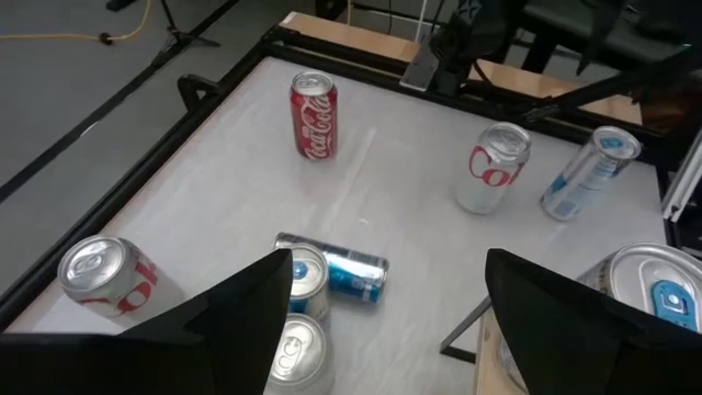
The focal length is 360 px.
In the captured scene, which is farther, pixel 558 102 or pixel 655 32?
pixel 655 32

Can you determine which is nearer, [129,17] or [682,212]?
[682,212]

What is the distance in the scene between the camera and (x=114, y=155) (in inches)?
65.01

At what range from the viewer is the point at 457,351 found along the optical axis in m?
0.394

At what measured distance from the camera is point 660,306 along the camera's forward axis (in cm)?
14.1

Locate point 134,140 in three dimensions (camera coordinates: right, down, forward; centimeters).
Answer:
(-106.4, -29.1, 170.6)

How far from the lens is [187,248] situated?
45.4 cm

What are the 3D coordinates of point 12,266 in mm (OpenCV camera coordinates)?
(-1284, 244, 1322)

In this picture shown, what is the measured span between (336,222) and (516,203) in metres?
0.265

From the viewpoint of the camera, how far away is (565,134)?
1.944 feet

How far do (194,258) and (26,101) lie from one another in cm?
213.1

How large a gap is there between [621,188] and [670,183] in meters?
0.082

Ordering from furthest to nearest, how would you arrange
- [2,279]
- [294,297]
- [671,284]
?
[2,279] → [294,297] → [671,284]

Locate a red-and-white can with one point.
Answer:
(104, 279)

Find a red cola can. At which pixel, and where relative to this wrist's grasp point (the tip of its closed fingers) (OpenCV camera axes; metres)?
[313, 115], offset (-0.064, -0.132, 0.361)

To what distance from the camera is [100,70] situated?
6.573 ft

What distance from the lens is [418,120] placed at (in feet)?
1.995

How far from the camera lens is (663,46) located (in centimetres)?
66.3

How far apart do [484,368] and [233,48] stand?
2356 mm
